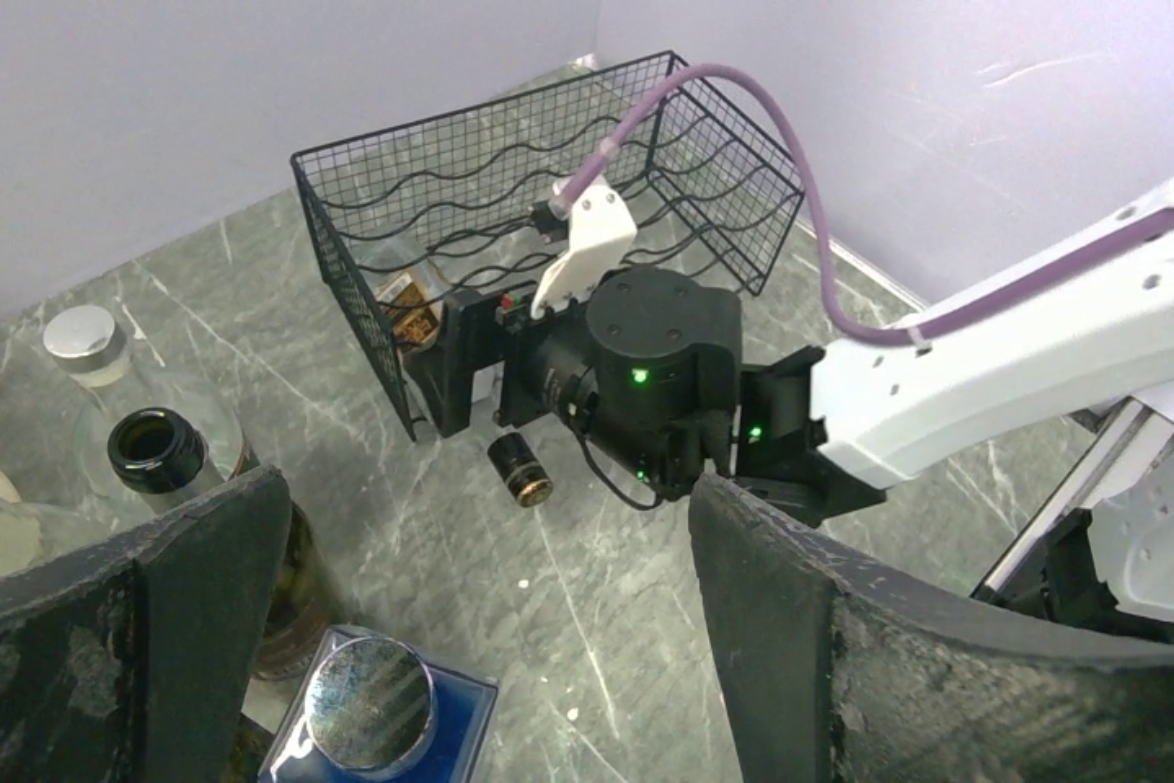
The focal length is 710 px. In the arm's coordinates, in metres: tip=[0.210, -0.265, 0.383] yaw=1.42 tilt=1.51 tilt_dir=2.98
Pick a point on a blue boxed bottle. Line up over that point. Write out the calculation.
Blue boxed bottle: at (387, 721)
Going straight down, the gripper lands at: (469, 758)
Offset right in the picture ≈ -0.023 m
Offset up in the picture ≈ -0.036 m, ignoring height (the point only appears above the landing spot because of the viewpoint)
Picture right, in the arm's axes = (cos(yaw), sin(yaw)) = (cos(1.42), sin(1.42)) = (0.150, 0.989)
Picture up, in the arm's axes = (-sin(yaw), cos(yaw)) = (-0.989, 0.150)
Move = offset right × picture right + offset up × picture up = -0.023 × (0.150, 0.989) + (-0.036) × (-0.989, 0.150) = (0.032, -0.028) m
New position = tip + move = (0.210, -0.265) + (0.032, -0.028) = (0.242, -0.293) m
Distance to move = √(0.032² + (-0.028)²) = 0.043 m
Lined up before the move (within 0.02 m)? 0.043 ≥ 0.02, so no
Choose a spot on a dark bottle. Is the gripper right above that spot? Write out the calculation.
Dark bottle: at (155, 447)
Going straight down, the gripper lands at: (469, 758)
Offset right in the picture ≈ -0.118 m
Offset up in the picture ≈ 0.057 m
Picture right, in the arm's axes = (cos(yaw), sin(yaw)) = (cos(1.42), sin(1.42)) = (0.150, 0.989)
Picture up, in the arm's axes = (-sin(yaw), cos(yaw)) = (-0.989, 0.150)
Move = offset right × picture right + offset up × picture up = -0.118 × (0.150, 0.989) + 0.057 × (-0.989, 0.150) = (-0.074, -0.108) m
New position = tip + move = (0.210, -0.265) + (-0.074, -0.108) = (0.136, -0.373) m
Distance to move = √((-0.074)² + (-0.108)²) = 0.131 m
Lined up (within 0.02 m)? 0.131 ≥ 0.02, so no
